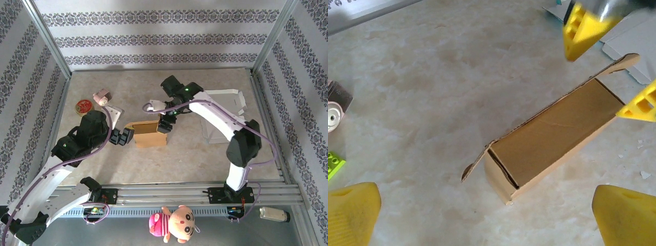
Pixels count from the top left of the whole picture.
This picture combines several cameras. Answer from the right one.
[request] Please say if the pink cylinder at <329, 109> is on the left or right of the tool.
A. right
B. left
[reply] B
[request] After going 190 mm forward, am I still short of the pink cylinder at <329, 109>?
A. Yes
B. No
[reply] A
